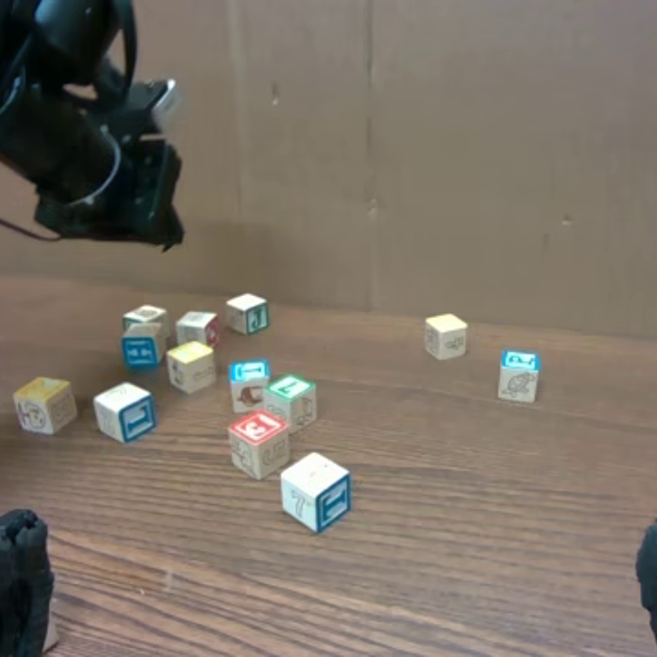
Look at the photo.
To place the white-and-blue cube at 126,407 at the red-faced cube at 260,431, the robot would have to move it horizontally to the right in the image.
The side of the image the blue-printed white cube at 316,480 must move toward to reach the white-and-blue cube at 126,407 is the left.
